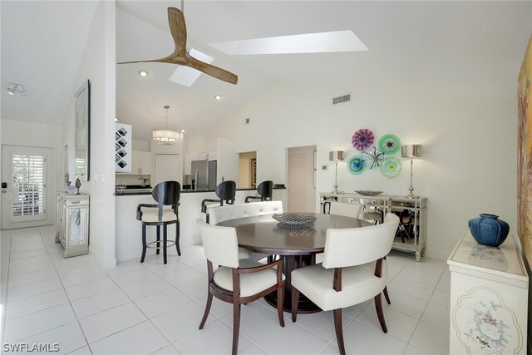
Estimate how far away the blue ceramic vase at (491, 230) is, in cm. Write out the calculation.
Edges: (468, 227), (509, 227)
True size ≈ 30.2 cm
Size in pixels = 509 - 468 = 41 px
Focal length ≈ 240 px
Distance from the camera = focal length × true size / size in pixels = 240 × 30.2 / 41 = 176.8 cm
